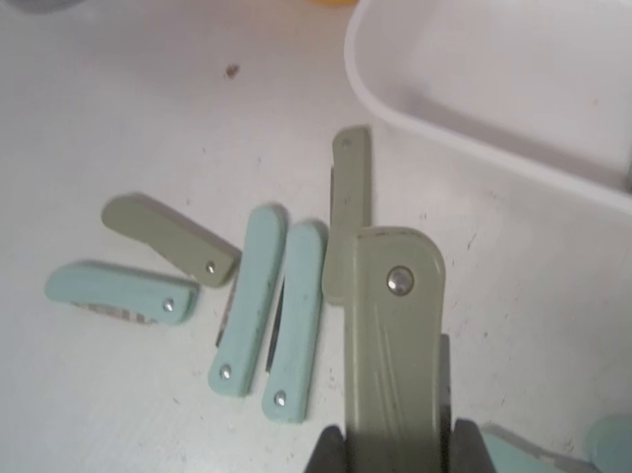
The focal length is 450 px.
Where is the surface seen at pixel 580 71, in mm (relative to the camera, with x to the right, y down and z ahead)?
(156, -91, 247)

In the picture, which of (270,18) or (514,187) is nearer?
(514,187)

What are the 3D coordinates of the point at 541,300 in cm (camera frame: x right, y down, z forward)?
(11.3, 2.9, 22.2)

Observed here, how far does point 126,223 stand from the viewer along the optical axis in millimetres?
296

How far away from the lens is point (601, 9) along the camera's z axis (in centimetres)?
25.3

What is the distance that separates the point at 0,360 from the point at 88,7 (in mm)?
258

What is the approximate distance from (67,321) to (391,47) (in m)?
0.251

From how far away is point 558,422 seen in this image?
0.207 m

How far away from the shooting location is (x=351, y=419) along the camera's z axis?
93 millimetres

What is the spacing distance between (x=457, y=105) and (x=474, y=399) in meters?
0.152

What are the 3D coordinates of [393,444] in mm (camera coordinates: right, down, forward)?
(15, 36, 90)

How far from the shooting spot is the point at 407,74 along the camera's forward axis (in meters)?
0.277

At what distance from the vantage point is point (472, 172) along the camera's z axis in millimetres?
249

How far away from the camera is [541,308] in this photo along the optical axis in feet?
0.727

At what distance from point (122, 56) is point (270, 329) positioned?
9.27 inches

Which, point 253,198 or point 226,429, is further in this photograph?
point 253,198

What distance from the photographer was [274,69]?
30.8 centimetres

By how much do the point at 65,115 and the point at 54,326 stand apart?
14.7 centimetres

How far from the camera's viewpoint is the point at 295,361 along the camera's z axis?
0.245 meters

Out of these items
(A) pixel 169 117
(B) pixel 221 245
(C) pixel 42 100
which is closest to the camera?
(B) pixel 221 245

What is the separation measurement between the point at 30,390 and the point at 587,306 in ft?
1.007

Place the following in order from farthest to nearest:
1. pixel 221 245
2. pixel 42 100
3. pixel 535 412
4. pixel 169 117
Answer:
pixel 42 100 > pixel 169 117 > pixel 221 245 > pixel 535 412
